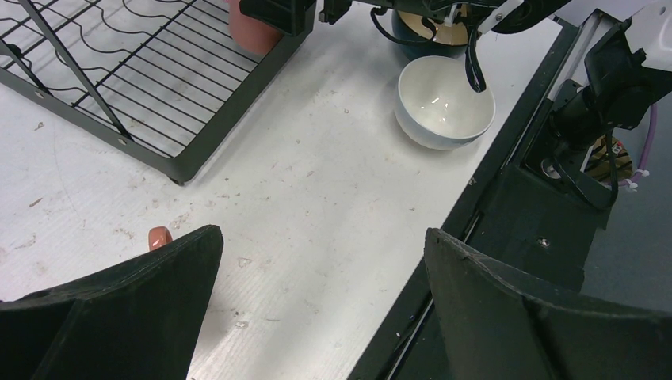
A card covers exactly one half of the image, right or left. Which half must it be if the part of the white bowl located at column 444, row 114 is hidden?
Right
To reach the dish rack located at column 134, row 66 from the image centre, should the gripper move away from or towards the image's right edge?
Away from
